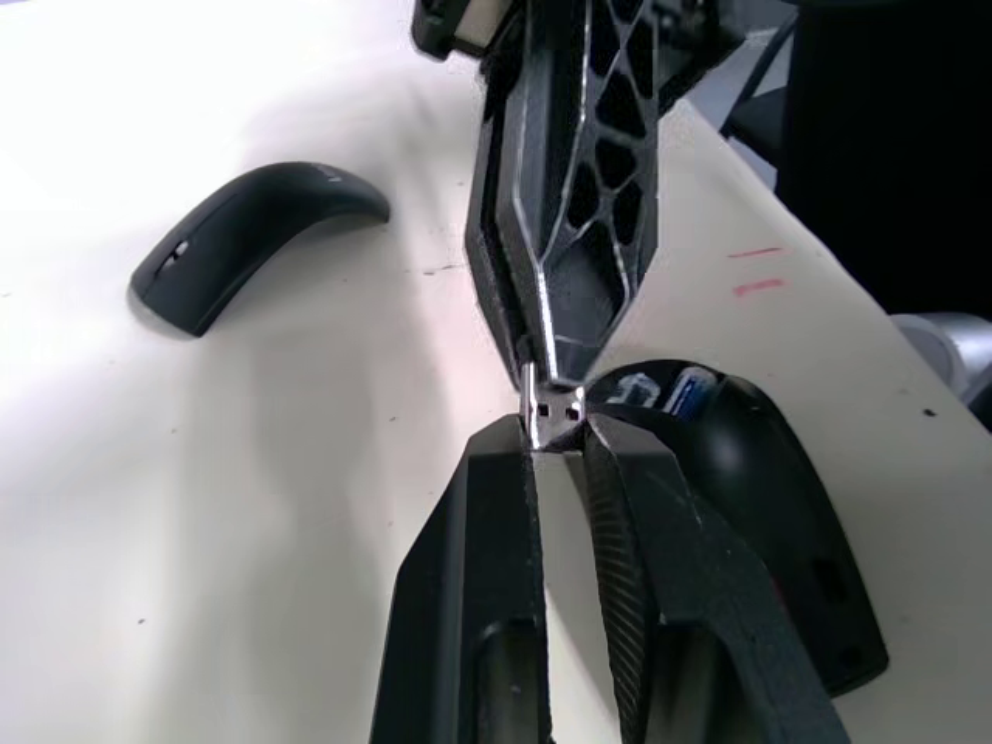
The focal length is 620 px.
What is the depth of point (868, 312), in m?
0.228
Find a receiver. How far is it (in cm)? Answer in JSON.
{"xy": [554, 413], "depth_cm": 9.6}
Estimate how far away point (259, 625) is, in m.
0.166
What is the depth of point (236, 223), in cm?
25.2
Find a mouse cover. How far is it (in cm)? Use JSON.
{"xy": [256, 244], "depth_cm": 25.1}
